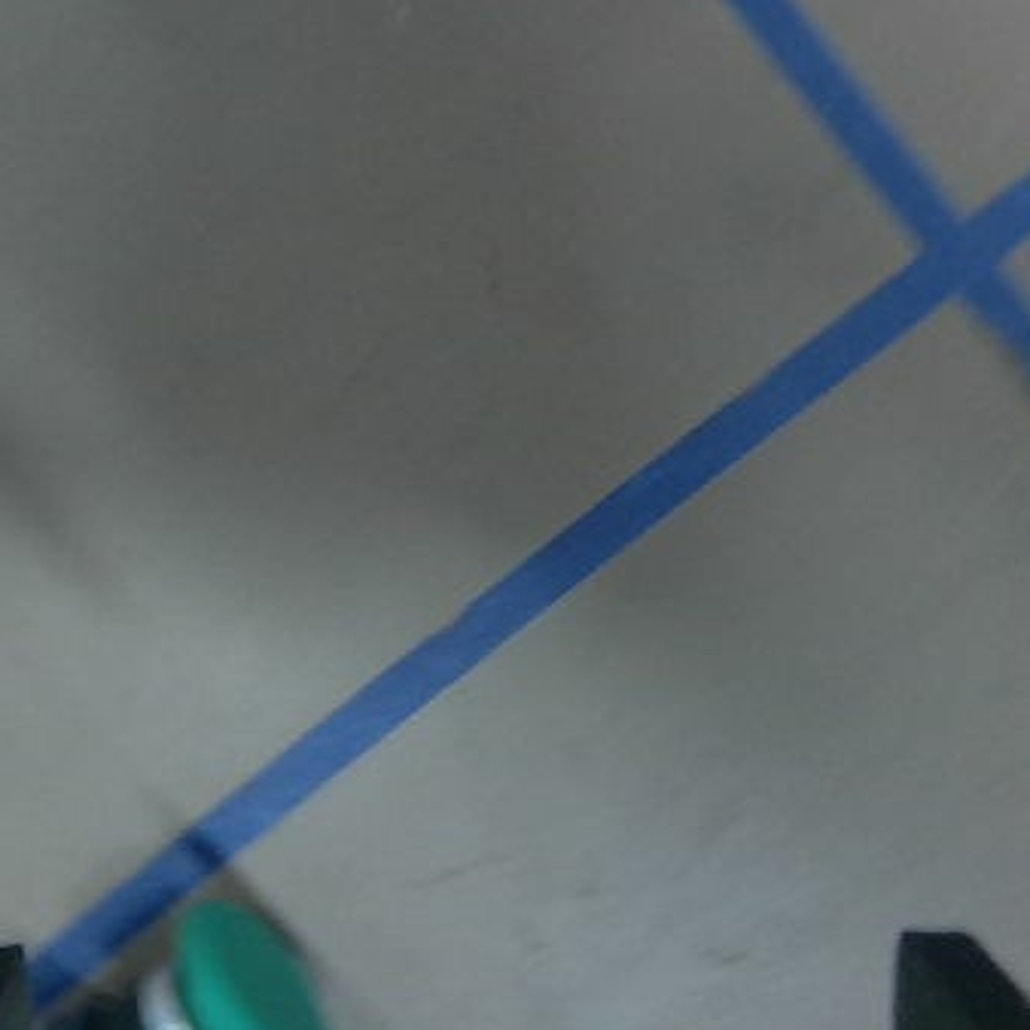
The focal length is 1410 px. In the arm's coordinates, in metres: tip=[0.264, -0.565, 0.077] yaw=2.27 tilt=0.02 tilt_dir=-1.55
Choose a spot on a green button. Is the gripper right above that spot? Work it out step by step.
Green button: at (248, 994)
Spot straight below the gripper: (422, 740)
Offset right in the picture ≈ -0.032 m
Offset up in the picture ≈ -0.044 m
Picture right, in the arm's axes = (cos(yaw), sin(yaw)) = (cos(2.27), sin(2.27)) = (-0.644, 0.765)
Picture up, in the arm's axes = (-sin(yaw), cos(yaw)) = (-0.765, -0.644)
Move = offset right · picture right + offset up · picture up = -0.032 · (-0.644, 0.765) + (-0.044) · (-0.765, -0.644) = (0.054, 0.004) m
Goal = tip + move = (0.264, -0.565) + (0.054, 0.004) = (0.318, -0.561) m
Distance to move = √(0.054² + 0.004²) = 0.054 m
Lined up (within 0.02 m)? 0.054 ≥ 0.02, so no
